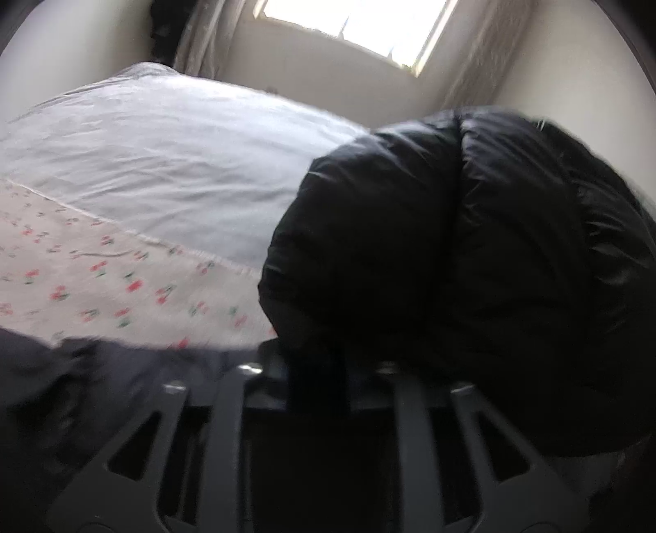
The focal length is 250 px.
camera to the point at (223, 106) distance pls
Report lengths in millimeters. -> Somewhere near 532 millimeters.
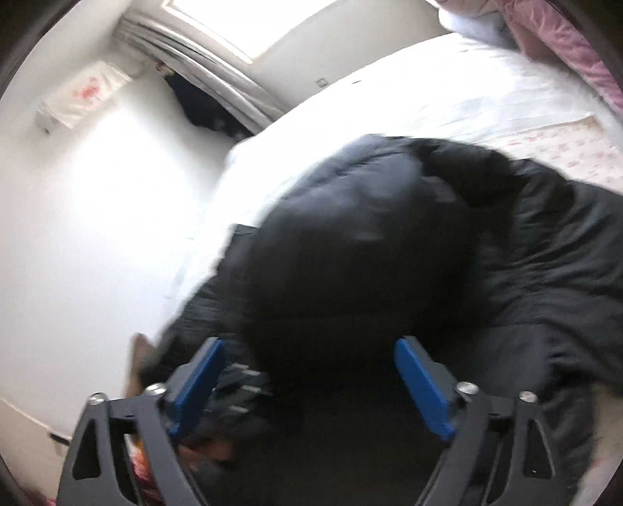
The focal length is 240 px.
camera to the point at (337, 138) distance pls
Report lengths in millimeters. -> Somewhere near 662 millimeters.
